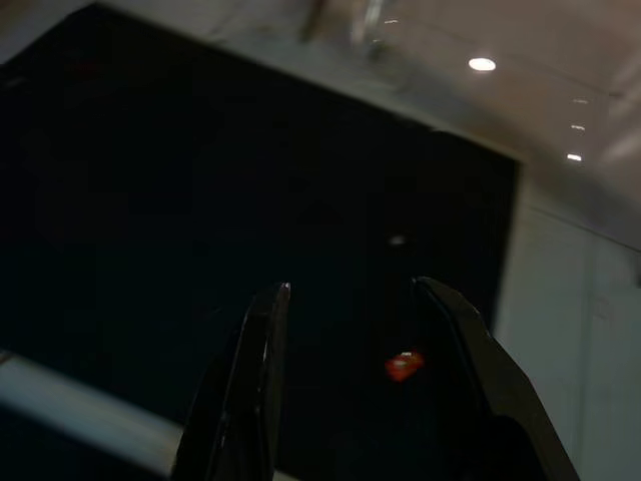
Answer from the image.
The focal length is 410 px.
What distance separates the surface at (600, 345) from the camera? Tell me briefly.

The camera is 82.4 cm from the surface at (600, 345).

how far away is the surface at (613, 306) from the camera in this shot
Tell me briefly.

86.3 cm.

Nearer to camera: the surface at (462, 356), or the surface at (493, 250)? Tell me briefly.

the surface at (462, 356)

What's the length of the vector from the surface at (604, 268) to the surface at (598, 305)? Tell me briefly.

I get 9.5 cm.

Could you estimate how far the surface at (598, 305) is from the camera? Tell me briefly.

It's about 85.9 cm away.

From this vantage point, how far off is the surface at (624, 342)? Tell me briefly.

Somewhere near 83.4 cm.

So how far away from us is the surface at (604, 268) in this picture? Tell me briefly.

Looks like 90.0 cm.

